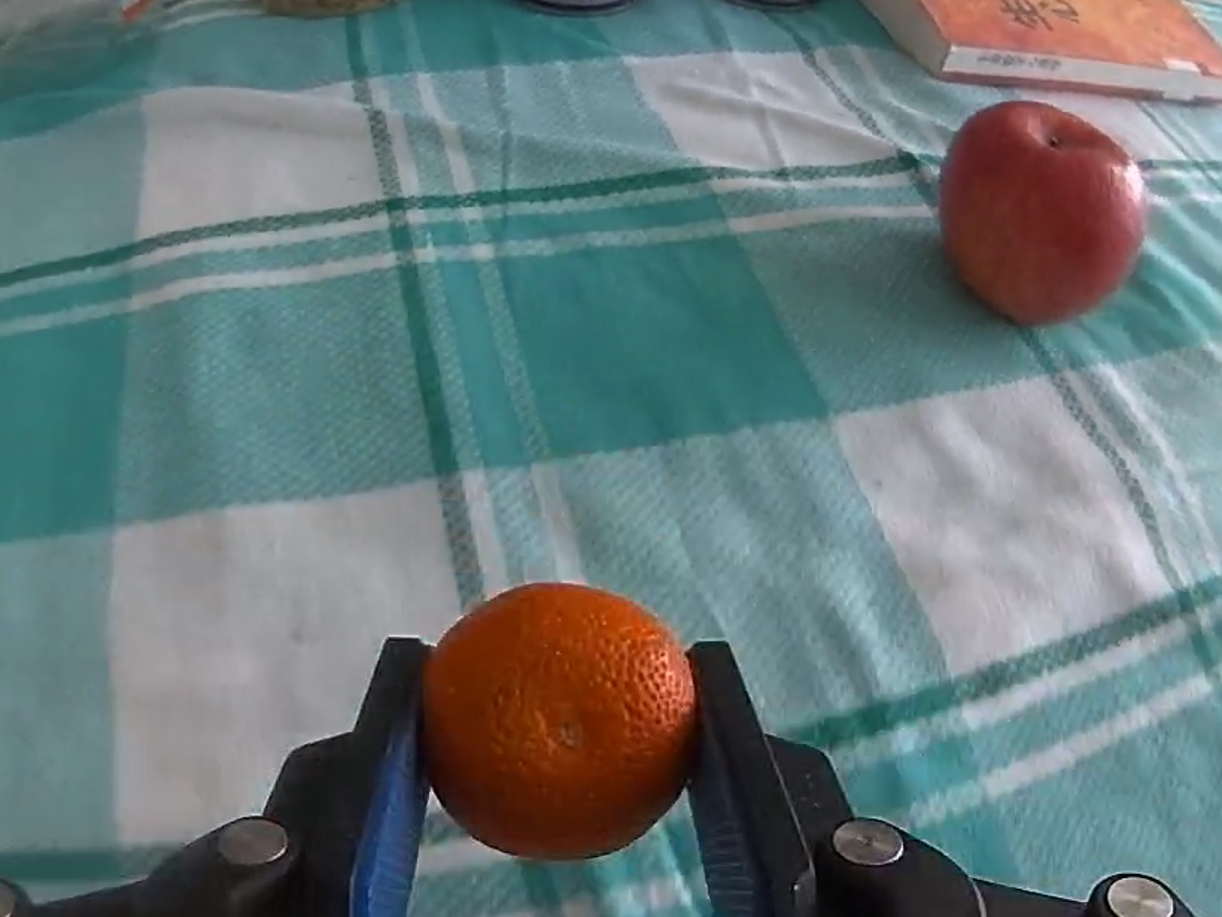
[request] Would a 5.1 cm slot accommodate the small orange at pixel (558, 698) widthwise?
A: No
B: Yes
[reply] B
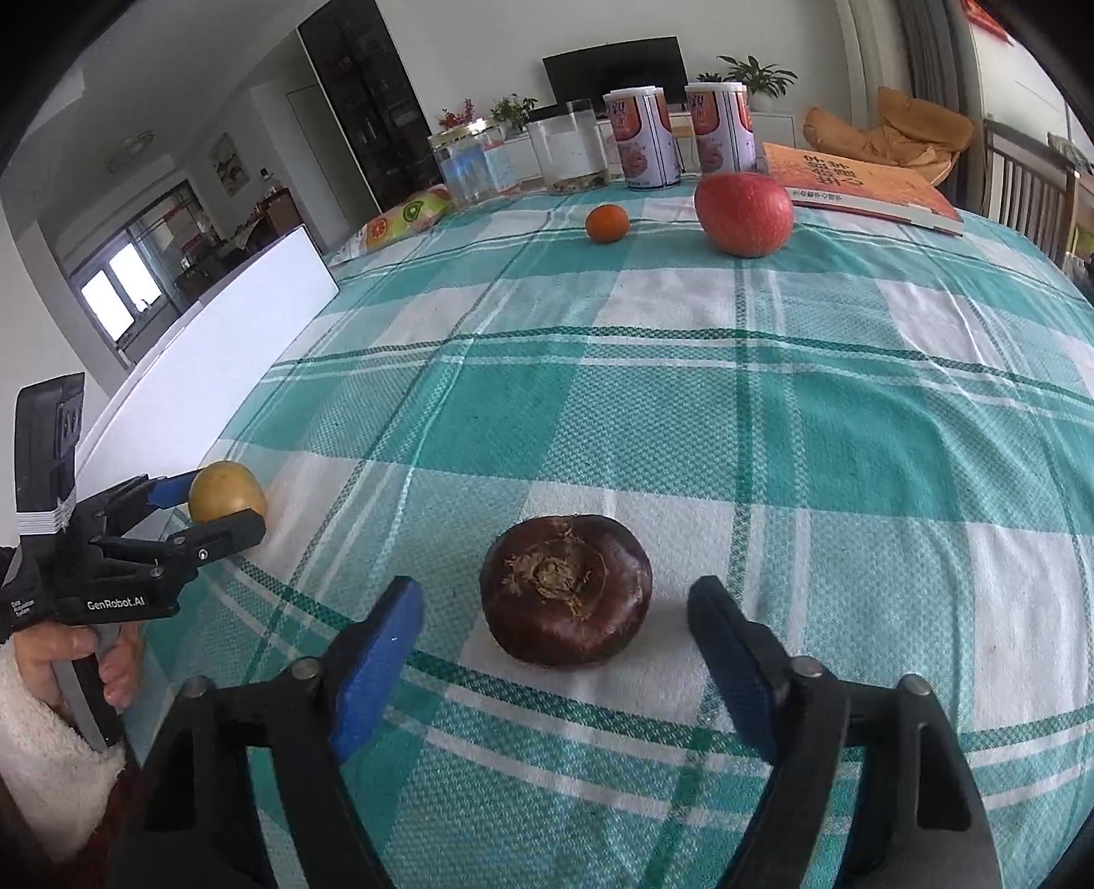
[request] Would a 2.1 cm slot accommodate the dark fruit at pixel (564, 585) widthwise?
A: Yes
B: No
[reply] B
